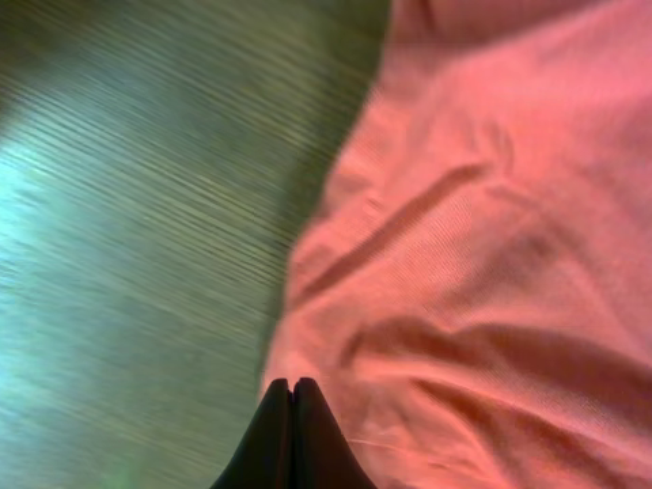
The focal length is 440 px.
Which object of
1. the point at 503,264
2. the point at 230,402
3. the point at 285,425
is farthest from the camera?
the point at 230,402

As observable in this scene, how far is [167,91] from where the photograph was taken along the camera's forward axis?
115mm

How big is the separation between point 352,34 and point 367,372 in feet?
0.34

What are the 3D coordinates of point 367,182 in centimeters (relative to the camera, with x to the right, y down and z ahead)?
(1.1, -1.7, 12.3)

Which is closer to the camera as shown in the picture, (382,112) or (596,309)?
(382,112)

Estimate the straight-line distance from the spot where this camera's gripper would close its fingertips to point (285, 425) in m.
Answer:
0.02

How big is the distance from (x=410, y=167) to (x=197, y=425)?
0.13 metres

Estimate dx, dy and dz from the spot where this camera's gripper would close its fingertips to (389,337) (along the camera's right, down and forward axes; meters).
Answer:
(0.027, -0.004, 0.049)

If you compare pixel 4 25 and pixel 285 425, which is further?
pixel 4 25

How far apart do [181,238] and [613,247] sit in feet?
0.41

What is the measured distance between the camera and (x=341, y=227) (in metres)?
0.13

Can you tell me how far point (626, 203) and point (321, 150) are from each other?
83 millimetres

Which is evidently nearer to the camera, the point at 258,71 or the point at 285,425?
the point at 285,425

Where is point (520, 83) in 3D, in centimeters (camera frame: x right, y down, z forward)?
(4.7, -3.9, 11.0)

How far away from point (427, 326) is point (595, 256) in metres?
0.05

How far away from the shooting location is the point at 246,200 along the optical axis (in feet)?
0.42

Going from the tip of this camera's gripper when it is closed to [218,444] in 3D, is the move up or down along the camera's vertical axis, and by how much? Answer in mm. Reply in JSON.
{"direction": "down", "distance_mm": 46}

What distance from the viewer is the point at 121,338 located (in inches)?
5.99

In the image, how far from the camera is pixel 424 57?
0.356 feet

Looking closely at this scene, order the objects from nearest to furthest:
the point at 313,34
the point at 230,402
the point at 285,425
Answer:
1. the point at 285,425
2. the point at 313,34
3. the point at 230,402

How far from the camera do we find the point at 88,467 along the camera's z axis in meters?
0.18

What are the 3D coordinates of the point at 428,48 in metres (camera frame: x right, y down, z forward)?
(0.025, -0.047, 0.108)

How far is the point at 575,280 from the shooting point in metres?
0.13

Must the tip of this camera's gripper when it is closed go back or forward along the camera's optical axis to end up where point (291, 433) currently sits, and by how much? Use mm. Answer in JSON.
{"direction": "back", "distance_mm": 25}

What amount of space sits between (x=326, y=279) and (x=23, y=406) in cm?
13.9

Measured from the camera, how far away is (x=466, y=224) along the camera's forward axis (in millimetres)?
126

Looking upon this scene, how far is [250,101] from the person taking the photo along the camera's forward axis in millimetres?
115
